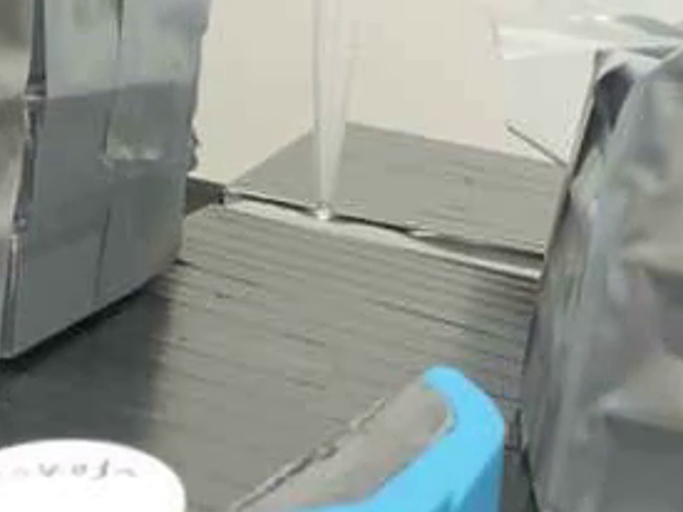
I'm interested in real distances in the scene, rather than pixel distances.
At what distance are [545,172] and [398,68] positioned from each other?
0.429m

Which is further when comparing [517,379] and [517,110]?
[517,110]

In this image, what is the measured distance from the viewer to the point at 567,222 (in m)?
0.273

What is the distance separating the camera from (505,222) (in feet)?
1.744

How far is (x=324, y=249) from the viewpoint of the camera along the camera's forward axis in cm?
43.1

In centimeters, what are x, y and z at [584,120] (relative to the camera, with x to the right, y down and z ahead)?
(6.2, -3.5, 27.5)

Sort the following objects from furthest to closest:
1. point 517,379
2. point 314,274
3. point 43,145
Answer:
point 314,274 > point 517,379 > point 43,145

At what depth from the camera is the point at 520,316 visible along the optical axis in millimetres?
396

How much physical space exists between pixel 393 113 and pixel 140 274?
0.755 metres

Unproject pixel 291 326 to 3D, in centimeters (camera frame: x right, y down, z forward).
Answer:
(-1.6, 2.3, 35.1)

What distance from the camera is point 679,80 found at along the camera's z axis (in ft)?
0.710

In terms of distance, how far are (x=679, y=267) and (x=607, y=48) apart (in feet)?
0.215

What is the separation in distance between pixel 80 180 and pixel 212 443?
0.272 ft

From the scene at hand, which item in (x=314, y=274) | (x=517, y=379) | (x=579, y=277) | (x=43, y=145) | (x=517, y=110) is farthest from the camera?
(x=517, y=110)

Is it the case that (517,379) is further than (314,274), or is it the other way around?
(314,274)

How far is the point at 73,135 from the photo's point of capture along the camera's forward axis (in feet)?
0.954

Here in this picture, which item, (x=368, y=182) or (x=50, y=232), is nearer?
(x=50, y=232)

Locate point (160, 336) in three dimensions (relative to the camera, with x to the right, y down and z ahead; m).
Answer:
(-0.055, 0.025, 0.329)

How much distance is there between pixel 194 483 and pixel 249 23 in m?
0.878

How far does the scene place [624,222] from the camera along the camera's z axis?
0.742ft

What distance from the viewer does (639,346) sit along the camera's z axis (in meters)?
0.233

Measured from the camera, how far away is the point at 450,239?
491mm

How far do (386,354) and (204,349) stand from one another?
0.057 meters
